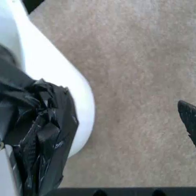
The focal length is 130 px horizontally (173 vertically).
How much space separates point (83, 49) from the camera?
43.6 cm

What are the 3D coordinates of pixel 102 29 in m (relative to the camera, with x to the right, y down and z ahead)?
(0.015, -0.163, 0.420)

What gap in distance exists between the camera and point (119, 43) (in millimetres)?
396

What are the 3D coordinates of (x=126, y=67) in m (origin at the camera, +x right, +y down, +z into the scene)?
(0.082, -0.067, 0.382)

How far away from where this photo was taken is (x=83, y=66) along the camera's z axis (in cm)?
43.0

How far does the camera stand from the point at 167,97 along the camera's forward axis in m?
0.335

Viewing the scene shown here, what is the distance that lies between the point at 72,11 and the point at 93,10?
0.257 feet

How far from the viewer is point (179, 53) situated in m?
0.337

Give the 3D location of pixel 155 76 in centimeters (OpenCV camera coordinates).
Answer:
(15.5, -4.3, 35.1)

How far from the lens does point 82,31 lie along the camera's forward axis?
0.445 meters

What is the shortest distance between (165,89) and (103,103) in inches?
6.65

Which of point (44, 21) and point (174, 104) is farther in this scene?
point (44, 21)

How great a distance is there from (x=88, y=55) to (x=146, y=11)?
19.5 cm

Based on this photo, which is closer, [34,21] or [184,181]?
[184,181]

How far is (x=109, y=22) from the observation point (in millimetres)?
415

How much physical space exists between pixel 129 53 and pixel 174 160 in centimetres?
24.1

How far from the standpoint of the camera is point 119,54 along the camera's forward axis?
0.392 meters

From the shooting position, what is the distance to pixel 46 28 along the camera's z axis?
0.500 meters

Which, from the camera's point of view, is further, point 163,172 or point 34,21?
point 34,21

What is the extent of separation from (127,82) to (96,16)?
194 millimetres

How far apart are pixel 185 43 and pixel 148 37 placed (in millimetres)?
95
